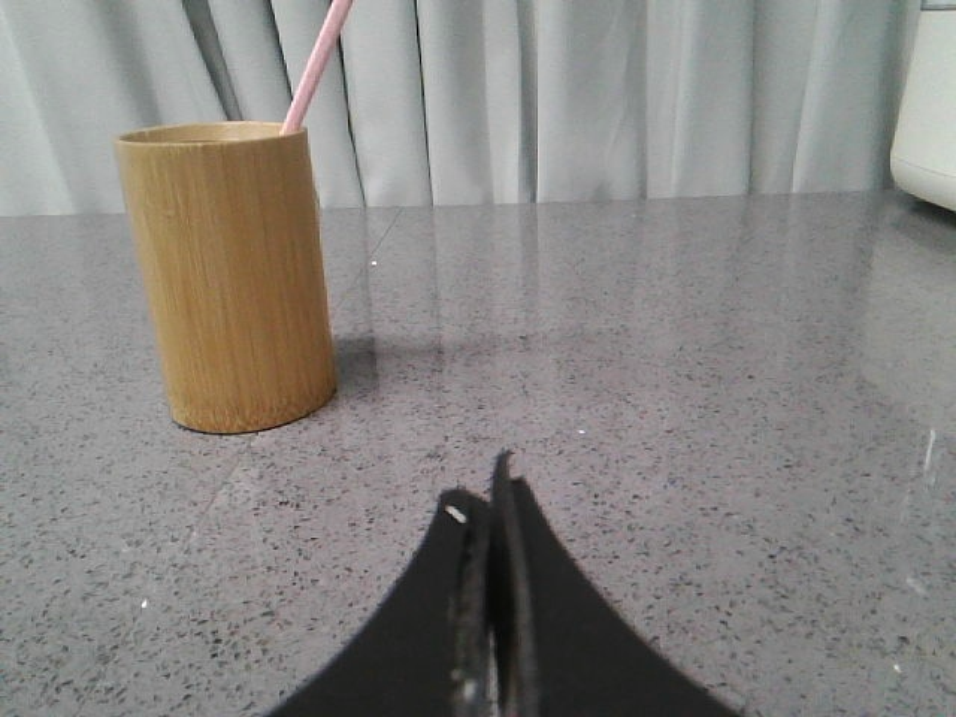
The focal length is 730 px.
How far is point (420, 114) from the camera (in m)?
0.736
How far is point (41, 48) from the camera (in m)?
0.721
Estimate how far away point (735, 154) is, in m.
0.724
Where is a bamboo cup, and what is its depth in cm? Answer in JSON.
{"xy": [220, 193], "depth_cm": 29.8}
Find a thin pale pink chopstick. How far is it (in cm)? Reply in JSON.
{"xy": [323, 44], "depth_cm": 31.4}
